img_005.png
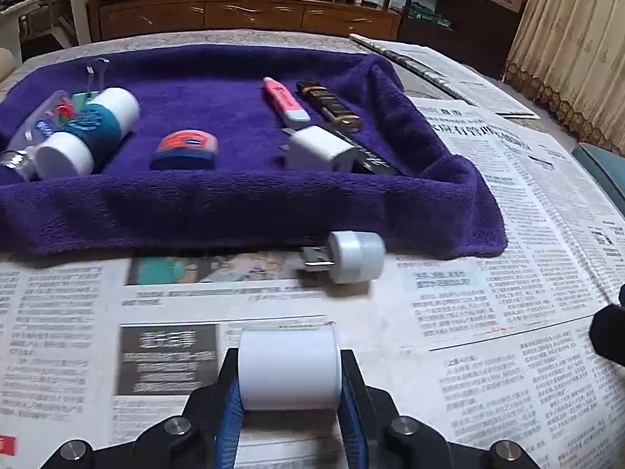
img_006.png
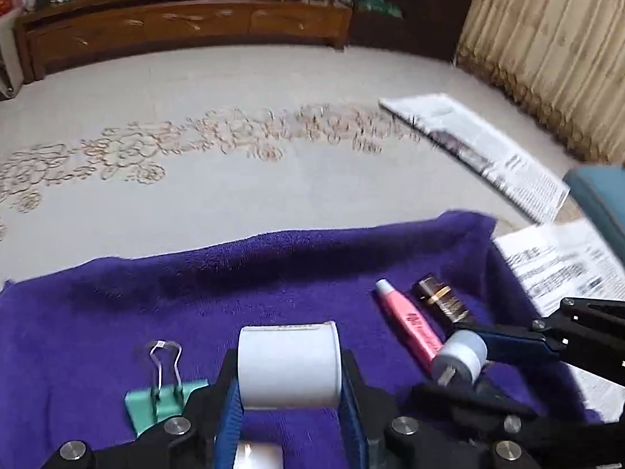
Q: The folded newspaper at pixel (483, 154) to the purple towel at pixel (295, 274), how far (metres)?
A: 0.342
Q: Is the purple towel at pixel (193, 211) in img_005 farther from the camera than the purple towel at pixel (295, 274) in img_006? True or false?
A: False.
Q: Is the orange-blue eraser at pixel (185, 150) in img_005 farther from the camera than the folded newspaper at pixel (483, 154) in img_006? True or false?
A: False.
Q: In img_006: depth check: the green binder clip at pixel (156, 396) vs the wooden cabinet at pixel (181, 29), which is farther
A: wooden cabinet
